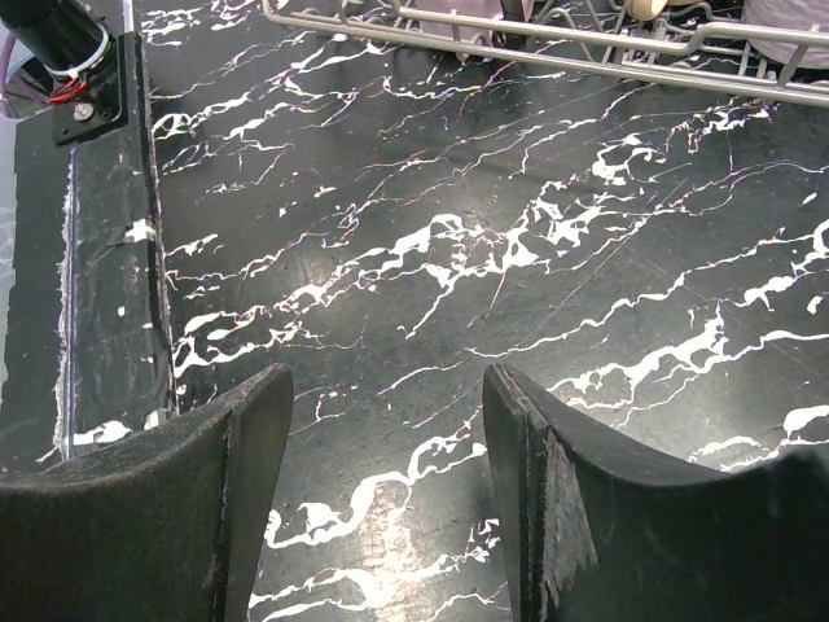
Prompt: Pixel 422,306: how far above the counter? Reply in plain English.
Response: It's 0.0 centimeters up.

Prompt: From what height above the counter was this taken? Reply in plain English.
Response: It's 29.0 centimeters up.

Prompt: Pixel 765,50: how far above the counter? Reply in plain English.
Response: It's 1.6 centimeters up.

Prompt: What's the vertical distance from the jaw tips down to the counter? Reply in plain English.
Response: The drop is 15.0 centimeters.

